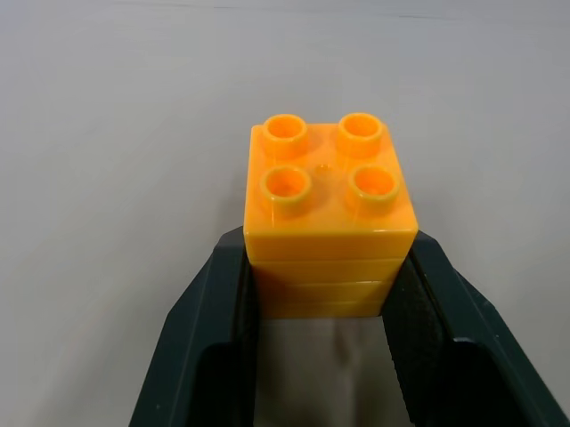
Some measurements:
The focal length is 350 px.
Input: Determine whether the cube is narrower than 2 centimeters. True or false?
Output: false
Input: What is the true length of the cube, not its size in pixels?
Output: about 4.7 centimeters
